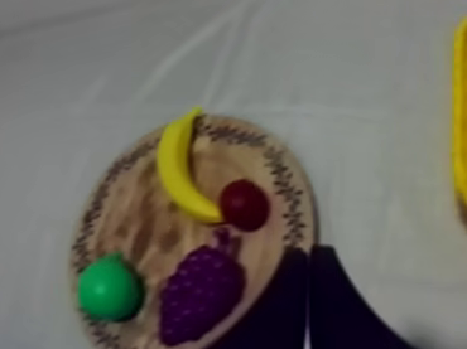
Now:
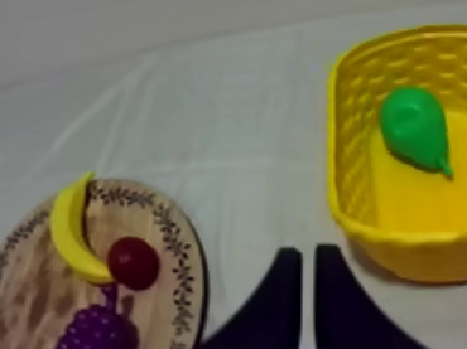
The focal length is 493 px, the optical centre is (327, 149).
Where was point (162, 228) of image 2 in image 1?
[272, 171]
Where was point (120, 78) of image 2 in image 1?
[226, 9]
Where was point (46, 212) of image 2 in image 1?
[150, 145]
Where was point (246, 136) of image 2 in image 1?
[360, 83]
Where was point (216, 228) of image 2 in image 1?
[327, 175]
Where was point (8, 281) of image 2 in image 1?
[109, 213]
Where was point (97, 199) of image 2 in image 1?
[204, 135]
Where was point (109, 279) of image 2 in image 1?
[218, 220]
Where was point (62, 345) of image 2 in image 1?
[172, 286]
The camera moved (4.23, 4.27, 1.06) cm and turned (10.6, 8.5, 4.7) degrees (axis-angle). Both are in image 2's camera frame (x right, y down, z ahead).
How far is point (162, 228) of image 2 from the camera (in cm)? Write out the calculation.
In image 1: (272, 171)
Lens distortion: too large to triangulate
Depth by eye ≈ 47.0 cm
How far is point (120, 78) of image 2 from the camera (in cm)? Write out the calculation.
In image 1: (226, 9)
Lens distortion: too large to triangulate
Depth by eye ≈ 65.6 cm
